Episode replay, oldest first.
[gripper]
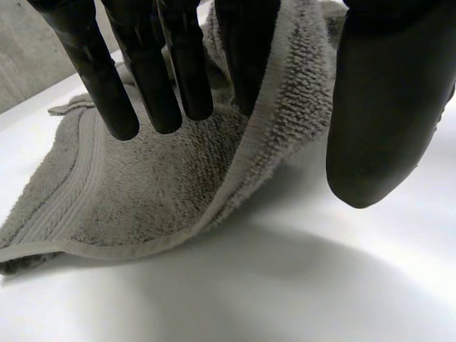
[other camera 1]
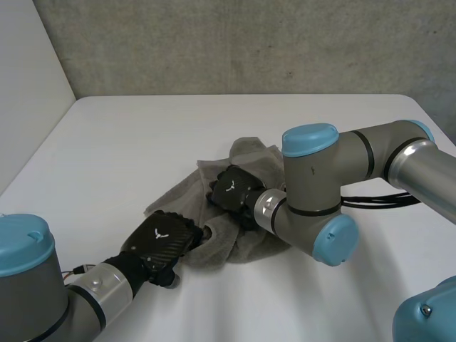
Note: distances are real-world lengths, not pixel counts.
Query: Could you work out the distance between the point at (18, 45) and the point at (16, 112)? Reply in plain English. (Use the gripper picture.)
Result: The point at (18, 45) and the point at (16, 112) sit about 14.4 centimeters from each other.
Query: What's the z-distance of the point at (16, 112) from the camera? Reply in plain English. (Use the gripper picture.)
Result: The distance between the lens and the point at (16, 112) is 59.8 centimeters.
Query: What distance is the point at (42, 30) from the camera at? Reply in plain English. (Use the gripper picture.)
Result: The photo places the point at (42, 30) at a depth of 65.5 centimeters.
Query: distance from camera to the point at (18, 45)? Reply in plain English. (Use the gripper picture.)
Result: Relative to the camera, the point at (18, 45) sits at a depth of 63.2 centimeters.
